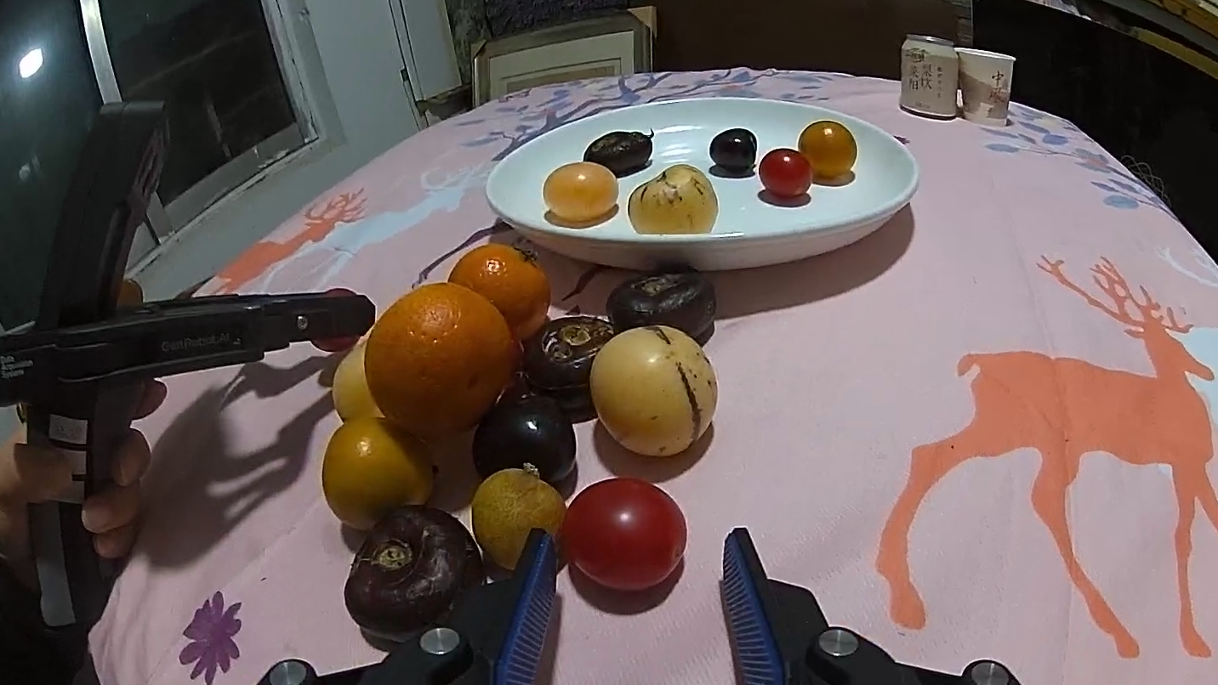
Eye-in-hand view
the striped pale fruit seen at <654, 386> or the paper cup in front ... The striped pale fruit
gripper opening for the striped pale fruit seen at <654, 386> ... 0.037 m
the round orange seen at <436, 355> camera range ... 0.135 m
